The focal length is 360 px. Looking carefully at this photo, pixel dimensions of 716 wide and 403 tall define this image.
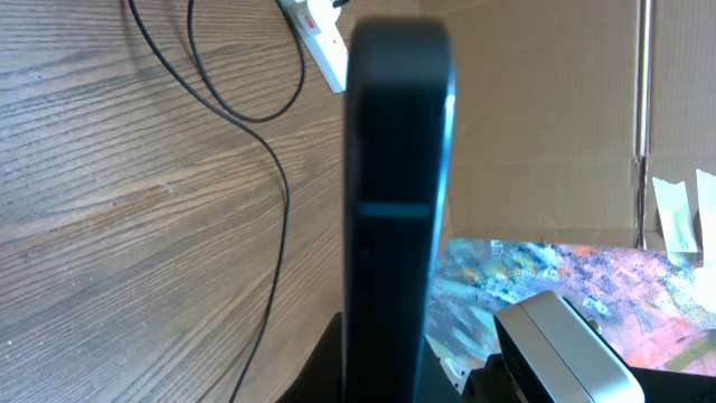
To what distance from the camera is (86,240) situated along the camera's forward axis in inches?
12.41

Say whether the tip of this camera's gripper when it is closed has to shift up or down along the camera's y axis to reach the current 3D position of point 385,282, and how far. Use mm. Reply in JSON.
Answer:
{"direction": "up", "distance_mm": 22}

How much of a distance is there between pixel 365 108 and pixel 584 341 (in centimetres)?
11.2

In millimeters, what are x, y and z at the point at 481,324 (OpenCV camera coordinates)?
(394, 391, 1163)

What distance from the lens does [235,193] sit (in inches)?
17.49

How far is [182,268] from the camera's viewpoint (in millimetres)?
387

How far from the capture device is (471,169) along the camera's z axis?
38.39 inches

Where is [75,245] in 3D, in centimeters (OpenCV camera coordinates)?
(-24.3, 3.7, 30.8)

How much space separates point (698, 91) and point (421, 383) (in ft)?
3.064

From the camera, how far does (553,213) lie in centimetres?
90.9

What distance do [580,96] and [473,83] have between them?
23.4 cm

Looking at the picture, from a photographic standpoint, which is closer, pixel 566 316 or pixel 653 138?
pixel 566 316

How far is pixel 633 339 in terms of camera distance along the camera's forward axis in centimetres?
94.4

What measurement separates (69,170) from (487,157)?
863mm

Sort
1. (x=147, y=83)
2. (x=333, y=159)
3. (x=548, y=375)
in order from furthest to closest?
1. (x=333, y=159)
2. (x=147, y=83)
3. (x=548, y=375)

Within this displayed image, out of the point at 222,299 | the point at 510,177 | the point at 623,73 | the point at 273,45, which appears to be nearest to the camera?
the point at 222,299

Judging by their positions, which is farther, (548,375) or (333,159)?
(333,159)

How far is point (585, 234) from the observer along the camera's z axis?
888 mm

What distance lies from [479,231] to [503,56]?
1.511 ft

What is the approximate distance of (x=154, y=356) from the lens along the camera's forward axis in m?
0.363

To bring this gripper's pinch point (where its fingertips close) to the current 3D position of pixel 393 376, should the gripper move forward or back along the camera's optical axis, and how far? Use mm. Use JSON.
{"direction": "back", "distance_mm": 36}

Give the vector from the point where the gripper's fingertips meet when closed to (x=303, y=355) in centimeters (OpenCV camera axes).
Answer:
(-8.1, 19.5, 44.7)

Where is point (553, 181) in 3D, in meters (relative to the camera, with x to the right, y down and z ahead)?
(0.474, -0.050, 0.882)

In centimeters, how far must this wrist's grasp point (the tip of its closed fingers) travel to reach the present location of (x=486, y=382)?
10.9

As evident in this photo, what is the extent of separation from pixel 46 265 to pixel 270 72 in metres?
0.329

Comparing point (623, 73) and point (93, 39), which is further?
point (623, 73)

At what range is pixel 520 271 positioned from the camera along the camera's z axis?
1.033 metres
